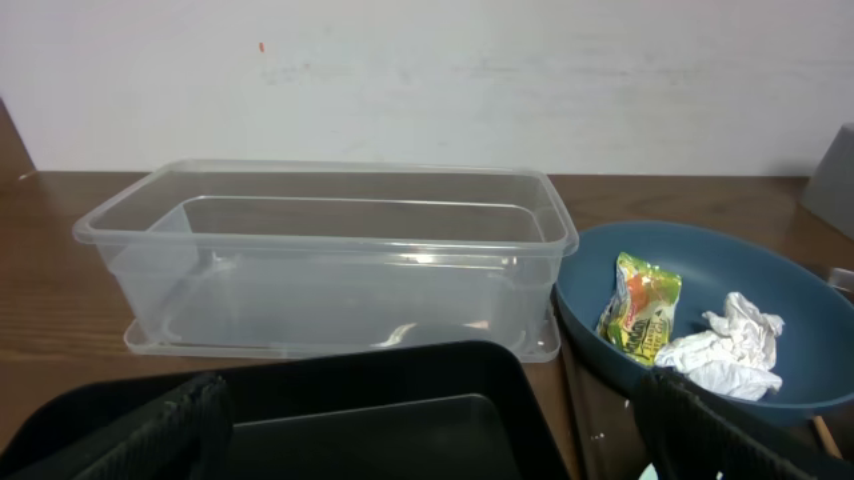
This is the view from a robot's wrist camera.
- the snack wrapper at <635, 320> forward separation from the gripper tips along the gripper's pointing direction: 8 inches
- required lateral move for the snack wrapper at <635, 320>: right
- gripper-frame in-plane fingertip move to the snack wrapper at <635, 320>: 6 inches right; 5 inches down
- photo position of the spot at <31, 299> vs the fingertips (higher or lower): higher
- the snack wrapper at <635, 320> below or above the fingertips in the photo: above
